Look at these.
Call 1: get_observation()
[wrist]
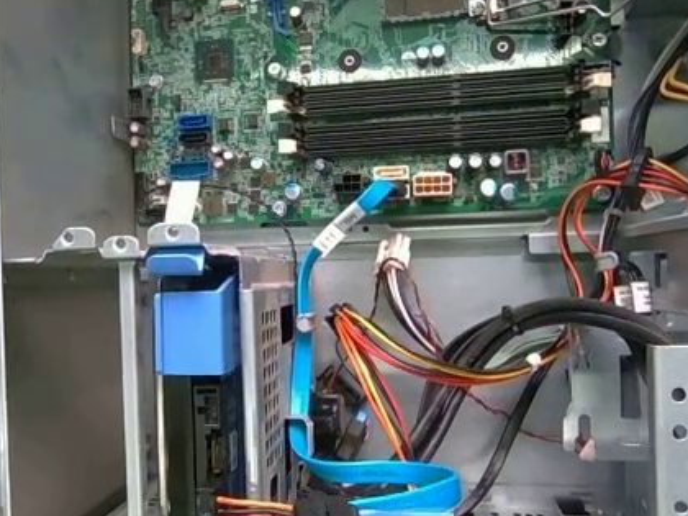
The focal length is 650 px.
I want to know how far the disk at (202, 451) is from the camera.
About 8.0 inches.
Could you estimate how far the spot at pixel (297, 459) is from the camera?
About 10.3 inches.
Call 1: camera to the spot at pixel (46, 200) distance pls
About 10.6 inches.
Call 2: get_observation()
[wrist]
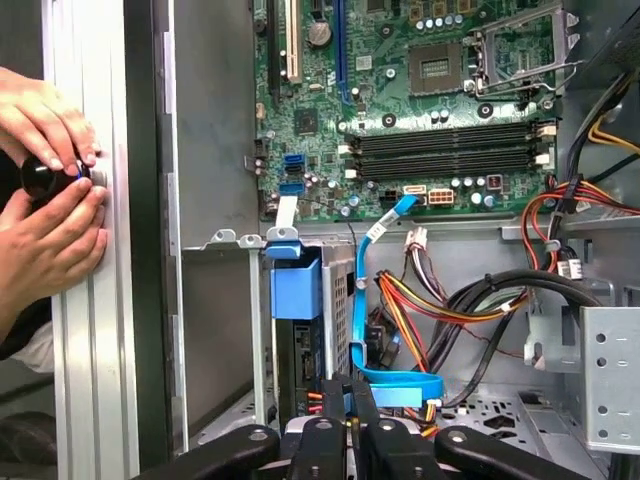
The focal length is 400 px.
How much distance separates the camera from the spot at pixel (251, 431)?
About 4.2 inches.
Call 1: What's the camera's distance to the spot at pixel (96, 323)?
About 12.1 inches.
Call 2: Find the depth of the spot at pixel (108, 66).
About 16.7 inches.
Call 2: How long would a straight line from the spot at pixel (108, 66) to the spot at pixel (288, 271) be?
About 14.5 inches.
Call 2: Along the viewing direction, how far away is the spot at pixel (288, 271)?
About 8.1 inches.
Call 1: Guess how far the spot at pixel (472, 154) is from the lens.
About 12.6 inches.
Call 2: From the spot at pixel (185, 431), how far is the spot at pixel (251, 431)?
About 5.1 inches.
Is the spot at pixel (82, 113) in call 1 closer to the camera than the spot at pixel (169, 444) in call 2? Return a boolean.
False
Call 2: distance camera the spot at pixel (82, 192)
About 15.8 inches.
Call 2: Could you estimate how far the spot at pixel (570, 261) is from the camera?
About 10.2 inches.
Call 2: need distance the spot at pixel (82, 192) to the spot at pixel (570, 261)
About 17.2 inches.
